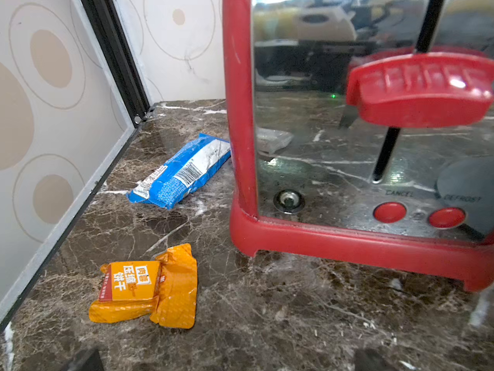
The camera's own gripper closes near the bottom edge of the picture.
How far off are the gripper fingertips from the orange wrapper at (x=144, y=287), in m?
0.114 m.
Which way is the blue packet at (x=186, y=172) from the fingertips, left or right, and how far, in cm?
Left: 4.1 cm.
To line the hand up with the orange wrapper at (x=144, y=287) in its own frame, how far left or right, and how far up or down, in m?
Left: 0.060 m and down: 0.044 m.
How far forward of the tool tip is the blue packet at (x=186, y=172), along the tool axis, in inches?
7.7 in.
